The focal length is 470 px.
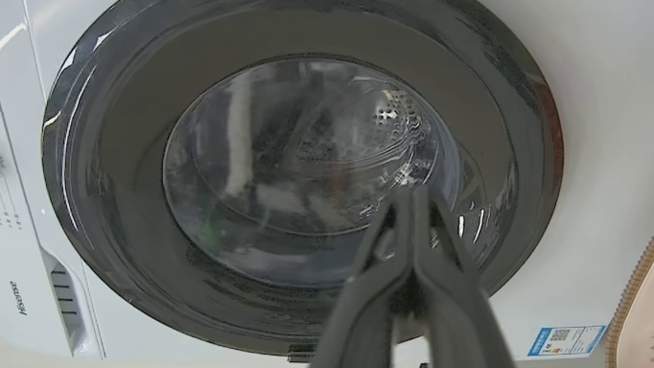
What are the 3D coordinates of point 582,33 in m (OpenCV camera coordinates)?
(0.242, -0.145, 0.407)

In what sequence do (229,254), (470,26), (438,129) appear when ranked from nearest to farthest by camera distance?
(470,26), (438,129), (229,254)

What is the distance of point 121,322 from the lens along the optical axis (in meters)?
0.669

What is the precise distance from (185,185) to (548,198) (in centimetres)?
39.3

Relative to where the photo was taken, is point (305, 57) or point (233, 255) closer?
point (305, 57)

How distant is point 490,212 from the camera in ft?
1.651

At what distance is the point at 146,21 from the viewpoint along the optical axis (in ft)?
1.287

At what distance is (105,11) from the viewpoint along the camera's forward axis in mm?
397

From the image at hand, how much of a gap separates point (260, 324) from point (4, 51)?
0.396 meters

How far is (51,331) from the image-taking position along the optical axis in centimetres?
68.1

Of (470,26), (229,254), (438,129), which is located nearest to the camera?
(470,26)

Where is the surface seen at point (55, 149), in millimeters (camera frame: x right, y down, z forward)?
(-241, -33, 461)

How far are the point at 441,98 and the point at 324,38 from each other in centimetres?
12.1

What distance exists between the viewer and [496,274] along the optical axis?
0.551 metres

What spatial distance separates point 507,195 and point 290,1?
294mm

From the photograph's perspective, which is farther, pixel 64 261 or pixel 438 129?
pixel 64 261

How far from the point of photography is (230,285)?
60.9 cm

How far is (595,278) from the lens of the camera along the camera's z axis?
606mm

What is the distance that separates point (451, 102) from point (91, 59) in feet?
1.003

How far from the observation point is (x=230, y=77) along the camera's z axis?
0.431 metres

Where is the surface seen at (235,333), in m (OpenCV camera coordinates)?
(-0.112, 0.188, 0.628)

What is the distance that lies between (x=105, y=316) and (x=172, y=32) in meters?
0.424

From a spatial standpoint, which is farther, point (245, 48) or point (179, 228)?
point (179, 228)
